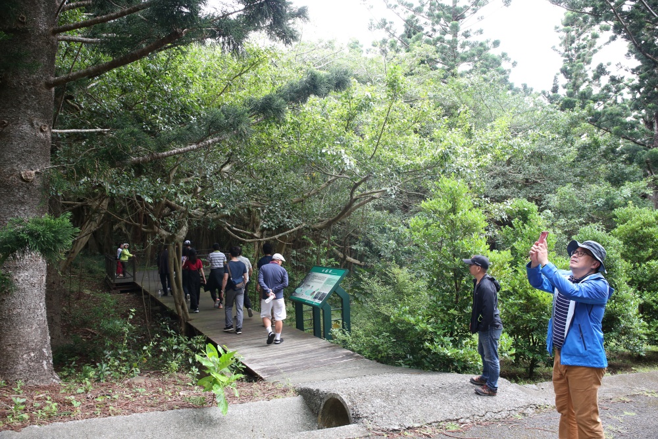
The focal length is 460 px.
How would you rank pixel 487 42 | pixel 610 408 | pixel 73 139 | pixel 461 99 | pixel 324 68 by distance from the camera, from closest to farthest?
pixel 610 408
pixel 73 139
pixel 461 99
pixel 324 68
pixel 487 42

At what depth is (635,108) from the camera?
50.1 ft

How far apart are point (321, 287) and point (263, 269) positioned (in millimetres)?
1253

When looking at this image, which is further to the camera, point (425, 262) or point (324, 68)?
point (324, 68)

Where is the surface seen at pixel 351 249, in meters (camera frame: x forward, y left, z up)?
(18.38, -0.91, -1.22)

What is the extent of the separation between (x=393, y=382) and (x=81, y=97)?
22.4 feet

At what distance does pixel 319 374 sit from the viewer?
614 centimetres

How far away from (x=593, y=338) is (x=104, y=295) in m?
14.9

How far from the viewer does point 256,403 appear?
446cm

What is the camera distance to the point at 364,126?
9586 millimetres

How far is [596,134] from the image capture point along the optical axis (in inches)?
606

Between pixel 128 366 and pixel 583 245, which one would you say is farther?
pixel 128 366

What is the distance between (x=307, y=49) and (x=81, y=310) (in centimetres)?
1475

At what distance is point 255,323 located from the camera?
969cm

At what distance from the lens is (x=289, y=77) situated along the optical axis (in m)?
10.8

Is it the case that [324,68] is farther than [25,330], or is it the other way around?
[324,68]

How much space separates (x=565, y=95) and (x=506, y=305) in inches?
656

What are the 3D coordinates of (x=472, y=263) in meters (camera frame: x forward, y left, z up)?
(4.98, -1.56, -0.48)

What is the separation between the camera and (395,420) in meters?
4.09

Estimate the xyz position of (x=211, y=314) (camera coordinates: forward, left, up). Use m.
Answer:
(10.86, 2.80, -2.27)

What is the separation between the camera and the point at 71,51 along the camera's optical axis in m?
7.82

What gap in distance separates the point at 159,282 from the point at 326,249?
6239 millimetres

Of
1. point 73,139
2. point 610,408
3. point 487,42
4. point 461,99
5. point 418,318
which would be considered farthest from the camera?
point 487,42
